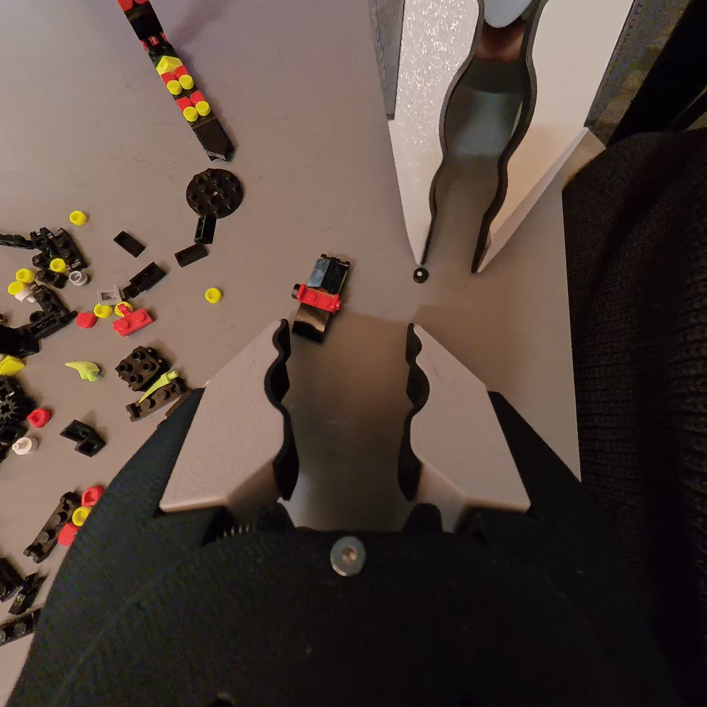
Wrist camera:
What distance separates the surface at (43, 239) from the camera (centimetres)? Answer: 16.5 centimetres.
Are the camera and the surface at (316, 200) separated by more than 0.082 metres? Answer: Yes.
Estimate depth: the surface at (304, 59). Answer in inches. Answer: 7.8 inches.
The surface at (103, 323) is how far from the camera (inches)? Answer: 6.2 inches.
